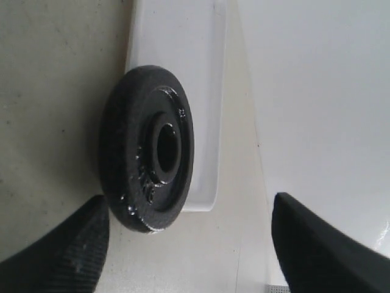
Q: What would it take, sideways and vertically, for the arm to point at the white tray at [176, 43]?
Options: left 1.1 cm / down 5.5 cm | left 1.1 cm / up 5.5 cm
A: left 1.1 cm / up 5.5 cm
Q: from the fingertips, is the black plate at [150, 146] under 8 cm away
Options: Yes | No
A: Yes
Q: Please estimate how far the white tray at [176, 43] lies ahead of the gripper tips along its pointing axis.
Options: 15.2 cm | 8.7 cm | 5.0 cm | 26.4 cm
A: 15.2 cm
